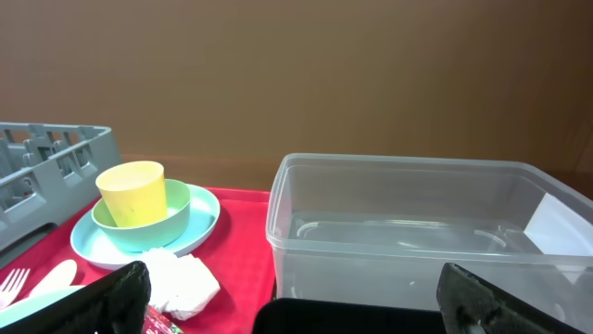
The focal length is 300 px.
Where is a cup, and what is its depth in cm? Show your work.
Position in the image: (131, 184)
Endpoints: (103, 197), (165, 191)
Size in the image = sqrt((165 - 103)**2 + (197 - 191)**2) = 62 px
True size ~ 6.9 cm
Distance = focal length * true size / size in the image = 300 * 6.9 / 62 = 33.4 cm
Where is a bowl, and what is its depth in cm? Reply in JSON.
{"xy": [139, 237], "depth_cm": 34.3}
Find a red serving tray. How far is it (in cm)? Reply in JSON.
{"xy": [233, 251], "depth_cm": 37.6}
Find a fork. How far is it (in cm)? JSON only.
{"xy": [17, 278], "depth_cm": 32.5}
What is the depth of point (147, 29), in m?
0.55
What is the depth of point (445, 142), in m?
0.59
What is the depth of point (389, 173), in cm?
39.6
